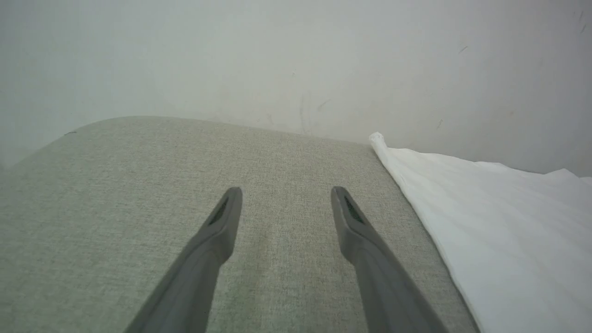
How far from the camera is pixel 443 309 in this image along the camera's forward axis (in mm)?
118

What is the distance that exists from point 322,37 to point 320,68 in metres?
0.046

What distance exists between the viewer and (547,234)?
0.172 meters

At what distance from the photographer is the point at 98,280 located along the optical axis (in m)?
0.114

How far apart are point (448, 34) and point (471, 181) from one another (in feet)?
0.786

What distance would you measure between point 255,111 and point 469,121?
0.398 metres

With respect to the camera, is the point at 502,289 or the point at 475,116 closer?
the point at 502,289

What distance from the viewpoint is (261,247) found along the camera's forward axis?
0.141m

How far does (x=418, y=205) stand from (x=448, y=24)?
1.005ft

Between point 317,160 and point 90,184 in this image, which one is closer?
point 90,184

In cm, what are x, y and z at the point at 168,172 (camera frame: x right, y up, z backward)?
(-11.1, -1.1, -19.9)

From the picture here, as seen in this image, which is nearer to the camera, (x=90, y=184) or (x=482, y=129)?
(x=90, y=184)

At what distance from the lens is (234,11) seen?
12.98 inches

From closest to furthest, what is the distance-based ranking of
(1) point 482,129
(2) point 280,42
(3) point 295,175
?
(3) point 295,175 → (2) point 280,42 → (1) point 482,129

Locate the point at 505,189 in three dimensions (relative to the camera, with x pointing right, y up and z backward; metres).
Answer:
(0.217, -0.030, -0.227)

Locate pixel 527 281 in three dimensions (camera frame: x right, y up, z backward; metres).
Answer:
(0.142, -0.074, -0.129)

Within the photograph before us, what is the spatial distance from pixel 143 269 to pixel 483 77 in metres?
0.508

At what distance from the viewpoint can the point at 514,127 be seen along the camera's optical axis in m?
0.418

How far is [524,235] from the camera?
16.5 cm

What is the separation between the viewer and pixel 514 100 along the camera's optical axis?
387 mm

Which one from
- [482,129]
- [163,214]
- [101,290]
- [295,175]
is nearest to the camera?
[101,290]

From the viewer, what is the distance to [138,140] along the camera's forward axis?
0.803ft

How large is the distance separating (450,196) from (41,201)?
324mm
